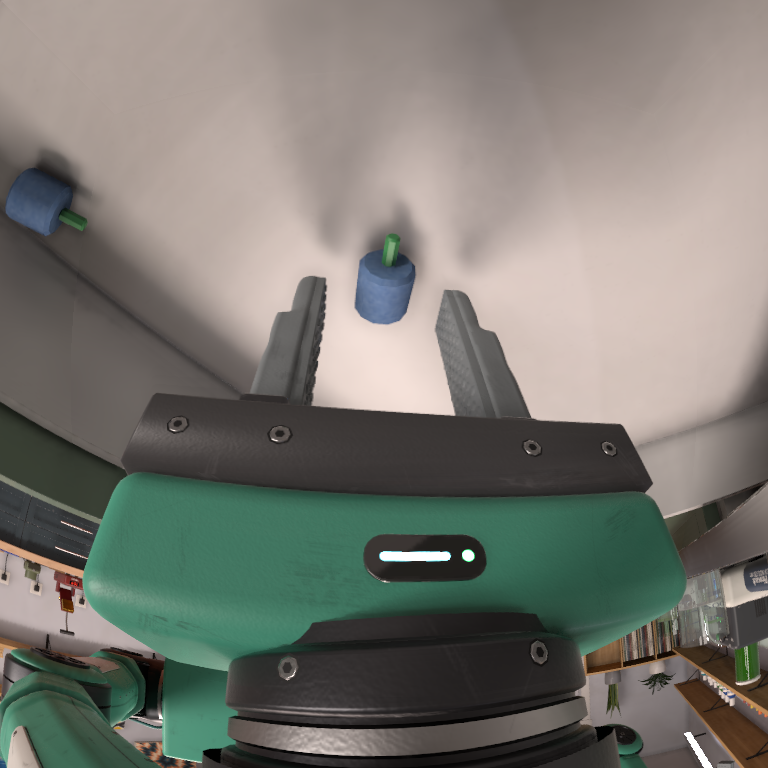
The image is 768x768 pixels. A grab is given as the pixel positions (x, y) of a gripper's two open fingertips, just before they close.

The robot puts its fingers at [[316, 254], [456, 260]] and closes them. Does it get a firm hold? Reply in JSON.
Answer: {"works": true}

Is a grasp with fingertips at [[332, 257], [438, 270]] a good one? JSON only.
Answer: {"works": true}

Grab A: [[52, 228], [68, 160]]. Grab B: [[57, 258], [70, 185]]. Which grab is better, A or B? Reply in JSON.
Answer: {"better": "A", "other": "blocked"}

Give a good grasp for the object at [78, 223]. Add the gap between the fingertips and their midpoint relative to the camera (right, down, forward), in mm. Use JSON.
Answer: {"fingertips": [[7, 167], [112, 234]], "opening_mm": 66, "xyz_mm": [-142, -80, 119]}

